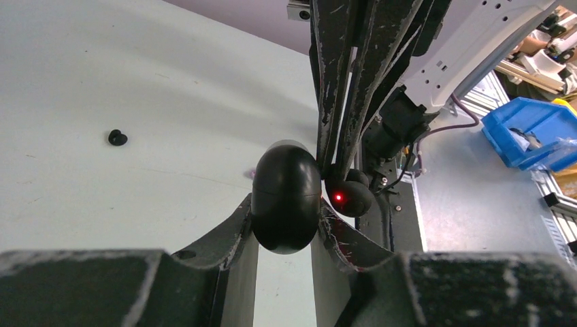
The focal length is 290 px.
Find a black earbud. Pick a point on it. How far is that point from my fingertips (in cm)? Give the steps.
Where the fingertips would meet: pixel (287, 201), depth ≈ 14.9 cm
Black earbud: pixel (349, 194), depth ≈ 12.2 cm
Ahead = object depth − fingertip depth = 12.2 − 14.9 = -2.7 cm
Right of the fingertips ≈ 2.6 cm
Down from the fingertips ≈ -0.6 cm
Straight-line distance = √(ahead² + right² + down²) = √((-2.7)² + 2.6² + (-0.6)²) = 3.8 cm
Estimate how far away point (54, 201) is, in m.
0.353
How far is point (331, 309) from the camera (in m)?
0.071
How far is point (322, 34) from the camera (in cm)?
10.8
